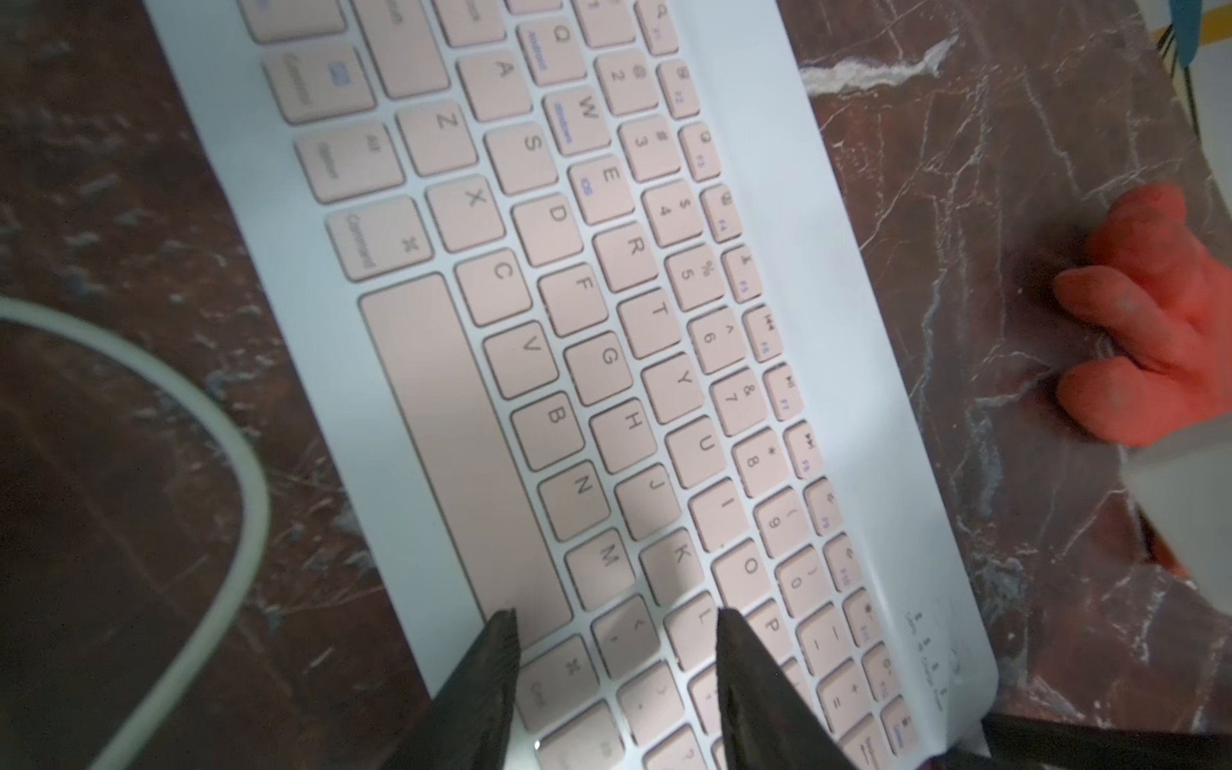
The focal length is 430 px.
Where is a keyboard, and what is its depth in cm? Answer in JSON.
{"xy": [532, 190], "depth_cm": 10.7}
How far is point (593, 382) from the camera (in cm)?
10.8
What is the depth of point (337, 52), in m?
0.098
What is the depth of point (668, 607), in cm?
11.0
